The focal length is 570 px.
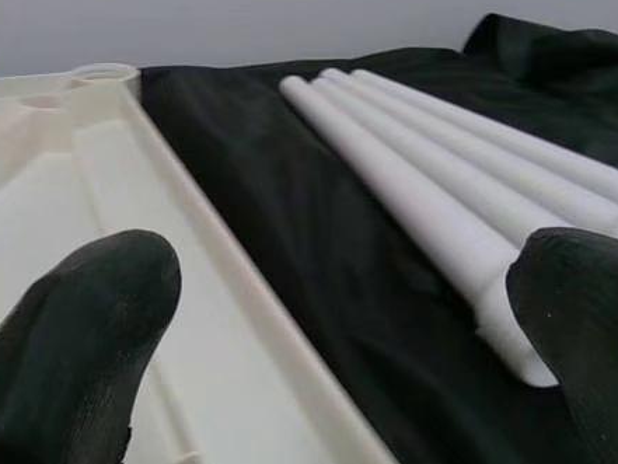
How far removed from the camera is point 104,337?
0.234 feet

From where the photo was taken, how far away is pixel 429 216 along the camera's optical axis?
1.044ft

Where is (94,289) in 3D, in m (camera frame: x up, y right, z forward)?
(-0.008, -0.028, 0.074)

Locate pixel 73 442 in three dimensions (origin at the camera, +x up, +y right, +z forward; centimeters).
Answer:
(-2.3, -2.6, 6.3)

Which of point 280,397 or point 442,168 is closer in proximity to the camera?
point 280,397

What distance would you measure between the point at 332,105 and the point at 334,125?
4.3 cm

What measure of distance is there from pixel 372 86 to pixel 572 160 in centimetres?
22.5

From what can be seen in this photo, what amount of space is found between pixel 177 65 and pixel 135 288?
530 mm

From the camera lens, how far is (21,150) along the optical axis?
1.224ft

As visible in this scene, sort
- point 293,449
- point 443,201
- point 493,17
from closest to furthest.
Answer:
1. point 293,449
2. point 443,201
3. point 493,17

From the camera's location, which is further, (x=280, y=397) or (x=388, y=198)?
(x=388, y=198)

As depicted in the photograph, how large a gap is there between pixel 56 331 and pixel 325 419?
0.475 ft

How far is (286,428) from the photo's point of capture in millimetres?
195

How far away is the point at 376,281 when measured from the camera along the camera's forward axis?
1.014ft

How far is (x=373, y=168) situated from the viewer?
14.87 inches

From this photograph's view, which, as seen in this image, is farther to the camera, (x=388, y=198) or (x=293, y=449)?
(x=388, y=198)

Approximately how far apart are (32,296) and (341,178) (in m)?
0.328

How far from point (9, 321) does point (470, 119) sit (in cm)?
39.7

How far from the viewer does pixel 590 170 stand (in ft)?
1.081

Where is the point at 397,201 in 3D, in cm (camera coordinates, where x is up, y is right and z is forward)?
(1.9, 5.3, 34.4)

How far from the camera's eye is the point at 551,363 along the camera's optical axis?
0.093m

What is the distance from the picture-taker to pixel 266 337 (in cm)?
23.6

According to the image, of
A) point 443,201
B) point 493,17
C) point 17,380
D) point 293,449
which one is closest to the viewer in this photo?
point 17,380
